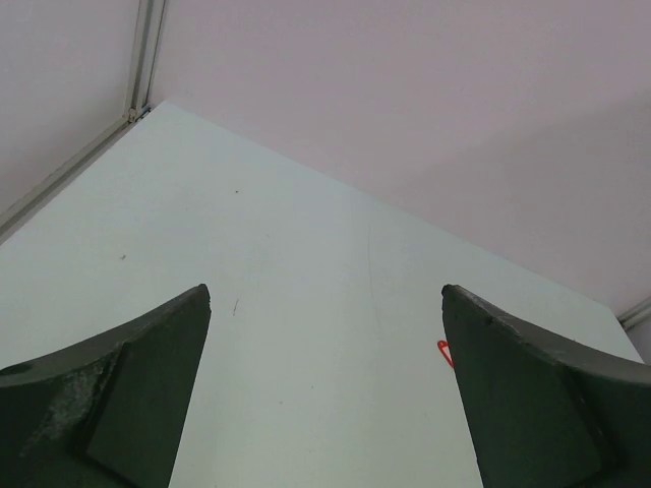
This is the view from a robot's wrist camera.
* **the surface at (215, 282) vs the surface at (477, 27) farther:** The surface at (477, 27).
* **camera range to the surface at (322, 343):** 49.7 cm.
* **the surface at (215, 282)–the surface at (500, 155) distance:** 56.0 cm.
